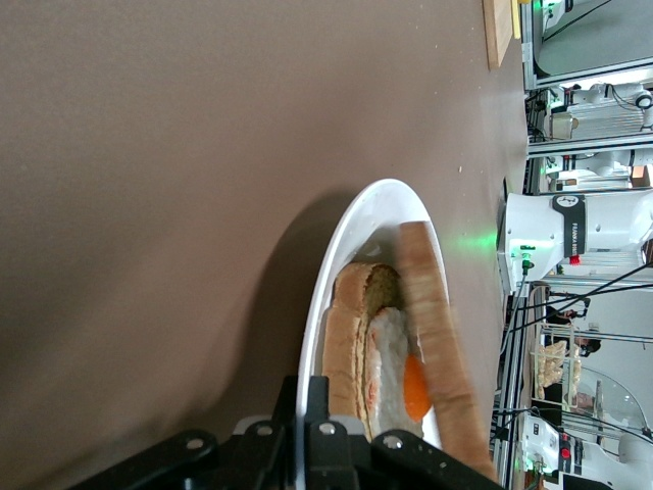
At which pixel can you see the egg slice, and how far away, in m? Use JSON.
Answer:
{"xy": [393, 373], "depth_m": 0.183}

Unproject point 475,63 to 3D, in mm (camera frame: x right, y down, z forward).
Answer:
(221, -280, 592)

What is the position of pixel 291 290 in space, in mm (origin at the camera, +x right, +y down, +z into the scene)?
(-18, 19, 189)

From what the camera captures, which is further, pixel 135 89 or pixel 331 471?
pixel 135 89

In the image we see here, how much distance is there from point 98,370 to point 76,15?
98mm

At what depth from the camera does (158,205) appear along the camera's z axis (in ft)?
0.422

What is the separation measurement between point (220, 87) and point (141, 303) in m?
0.086

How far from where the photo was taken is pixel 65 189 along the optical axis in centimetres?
10.5

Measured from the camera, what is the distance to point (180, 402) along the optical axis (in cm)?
13.5

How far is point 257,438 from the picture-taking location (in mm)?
113

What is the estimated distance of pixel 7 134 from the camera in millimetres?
94

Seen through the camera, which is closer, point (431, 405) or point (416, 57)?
point (431, 405)

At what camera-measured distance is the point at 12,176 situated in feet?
0.310

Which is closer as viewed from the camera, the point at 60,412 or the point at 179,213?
the point at 60,412

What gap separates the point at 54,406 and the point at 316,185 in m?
0.147

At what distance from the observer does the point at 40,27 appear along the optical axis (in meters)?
0.100

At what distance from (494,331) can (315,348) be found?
66.4cm

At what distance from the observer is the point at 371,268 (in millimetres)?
201
